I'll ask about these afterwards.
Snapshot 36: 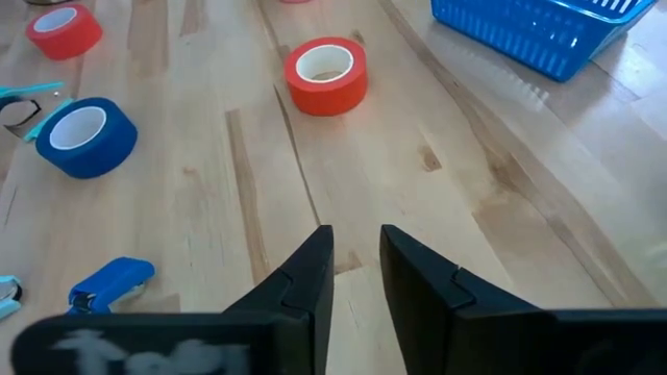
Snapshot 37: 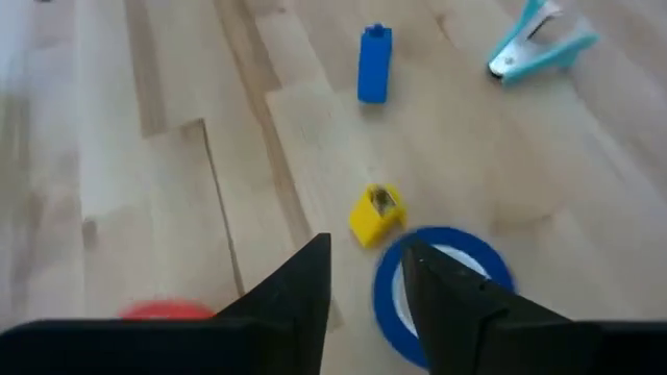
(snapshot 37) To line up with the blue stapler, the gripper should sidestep right.
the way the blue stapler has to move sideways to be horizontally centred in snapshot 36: right.
